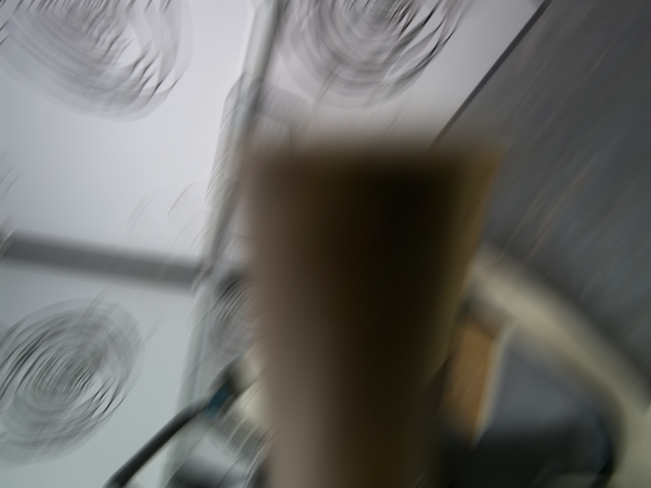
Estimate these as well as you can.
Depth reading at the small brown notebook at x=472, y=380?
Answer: Approx. 15.7 inches.
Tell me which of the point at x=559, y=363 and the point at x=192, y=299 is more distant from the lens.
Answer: The point at x=192, y=299.
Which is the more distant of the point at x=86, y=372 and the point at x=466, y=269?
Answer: The point at x=86, y=372.
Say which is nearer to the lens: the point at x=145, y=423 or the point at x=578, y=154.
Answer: The point at x=578, y=154.
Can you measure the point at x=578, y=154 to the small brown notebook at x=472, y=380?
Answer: Approx. 12.6 inches.
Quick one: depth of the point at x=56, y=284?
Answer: Approx. 31.3 inches.
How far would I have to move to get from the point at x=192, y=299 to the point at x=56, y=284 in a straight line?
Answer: Approx. 14.4 inches.
